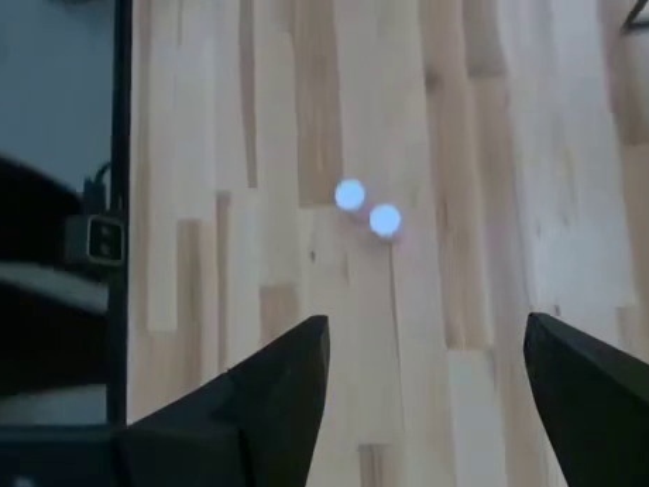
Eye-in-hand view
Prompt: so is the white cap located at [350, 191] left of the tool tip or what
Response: Yes.

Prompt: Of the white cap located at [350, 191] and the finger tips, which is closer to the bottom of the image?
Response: The finger tips.

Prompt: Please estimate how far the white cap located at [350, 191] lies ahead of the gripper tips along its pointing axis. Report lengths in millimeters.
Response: 287

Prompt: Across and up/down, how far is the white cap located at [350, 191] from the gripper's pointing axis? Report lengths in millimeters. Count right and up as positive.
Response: -41, -30

